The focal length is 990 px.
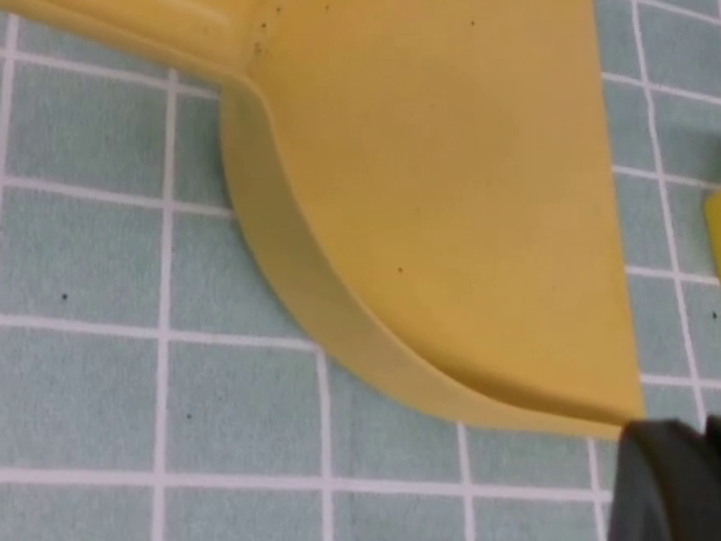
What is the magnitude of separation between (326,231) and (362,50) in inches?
3.09

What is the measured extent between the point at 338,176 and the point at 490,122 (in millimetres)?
72

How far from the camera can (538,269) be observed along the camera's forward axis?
35.9 centimetres

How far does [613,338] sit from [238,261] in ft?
0.462

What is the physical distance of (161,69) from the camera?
0.331 meters

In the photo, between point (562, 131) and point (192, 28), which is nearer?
point (192, 28)

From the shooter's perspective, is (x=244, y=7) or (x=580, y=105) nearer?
(x=244, y=7)

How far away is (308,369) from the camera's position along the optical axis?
31.7cm

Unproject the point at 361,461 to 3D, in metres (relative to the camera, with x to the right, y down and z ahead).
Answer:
(0.000, 0.060, 0.314)

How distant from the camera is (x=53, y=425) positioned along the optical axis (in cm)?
27.8

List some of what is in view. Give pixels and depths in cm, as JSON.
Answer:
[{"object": "dustpan", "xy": [448, 181], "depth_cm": 35.6}]

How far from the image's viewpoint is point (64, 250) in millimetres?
296

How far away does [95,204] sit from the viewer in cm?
30.5

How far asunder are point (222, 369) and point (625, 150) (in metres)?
0.200

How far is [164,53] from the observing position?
271 mm

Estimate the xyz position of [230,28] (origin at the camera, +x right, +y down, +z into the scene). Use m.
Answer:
(-0.037, -0.069, 0.280)

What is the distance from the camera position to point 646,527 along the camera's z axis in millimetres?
101
